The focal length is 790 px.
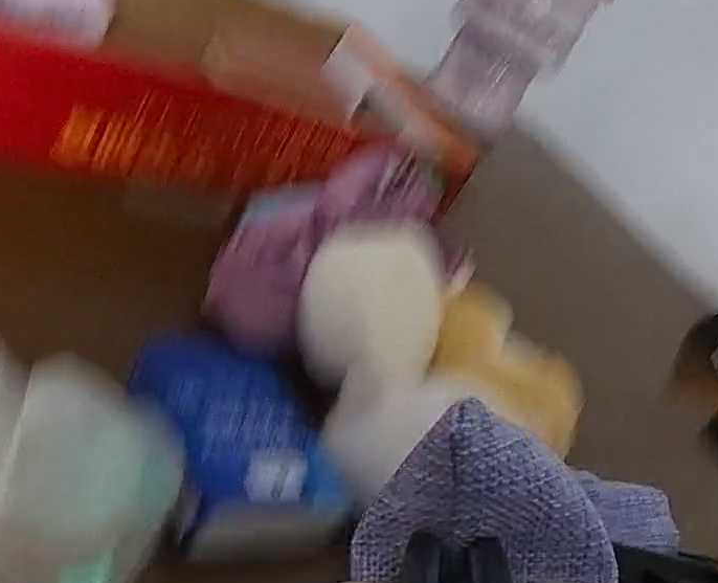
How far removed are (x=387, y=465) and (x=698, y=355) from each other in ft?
1.502

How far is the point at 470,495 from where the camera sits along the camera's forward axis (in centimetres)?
13.2

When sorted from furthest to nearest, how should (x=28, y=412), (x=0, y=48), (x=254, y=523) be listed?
(x=0, y=48)
(x=254, y=523)
(x=28, y=412)

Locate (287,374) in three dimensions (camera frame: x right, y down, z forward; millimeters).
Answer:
(-30, 34, 323)

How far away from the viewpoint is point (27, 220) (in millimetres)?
325

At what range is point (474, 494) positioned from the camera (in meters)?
0.132

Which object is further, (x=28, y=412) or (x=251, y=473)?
(x=251, y=473)

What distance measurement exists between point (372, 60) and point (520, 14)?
0.882 ft

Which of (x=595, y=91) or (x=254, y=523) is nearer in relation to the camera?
(x=254, y=523)

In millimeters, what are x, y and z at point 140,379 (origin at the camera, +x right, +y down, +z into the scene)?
(-74, 28, 256)

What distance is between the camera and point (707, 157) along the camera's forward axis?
82.4 cm

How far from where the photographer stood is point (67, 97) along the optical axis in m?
0.336

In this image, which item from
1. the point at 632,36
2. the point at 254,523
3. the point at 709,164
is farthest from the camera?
the point at 632,36

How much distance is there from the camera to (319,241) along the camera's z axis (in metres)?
0.317

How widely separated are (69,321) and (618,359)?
0.375 m

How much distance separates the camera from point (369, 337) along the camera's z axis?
27.6cm

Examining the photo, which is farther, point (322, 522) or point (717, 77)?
point (717, 77)

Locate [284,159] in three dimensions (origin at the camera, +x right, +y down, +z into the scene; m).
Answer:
(-0.040, -0.069, 0.408)

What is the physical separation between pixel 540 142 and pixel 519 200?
0.998 feet

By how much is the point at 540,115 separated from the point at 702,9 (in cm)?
27.8

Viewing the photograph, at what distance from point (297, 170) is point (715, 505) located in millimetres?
309

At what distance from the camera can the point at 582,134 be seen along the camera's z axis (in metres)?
0.981

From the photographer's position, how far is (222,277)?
1.060 feet
